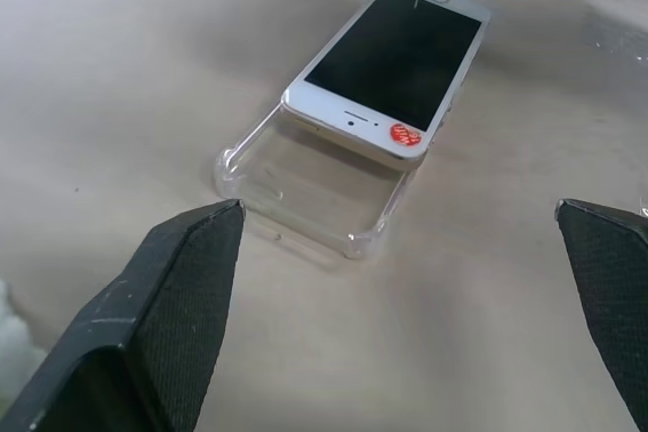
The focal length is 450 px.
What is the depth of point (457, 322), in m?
0.120
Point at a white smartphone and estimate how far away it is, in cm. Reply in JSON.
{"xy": [376, 93], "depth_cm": 16.5}
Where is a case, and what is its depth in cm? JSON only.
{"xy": [300, 182], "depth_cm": 14.3}
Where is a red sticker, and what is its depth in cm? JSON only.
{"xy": [401, 134], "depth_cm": 15.4}
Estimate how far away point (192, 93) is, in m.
0.157
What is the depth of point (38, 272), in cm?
10.7
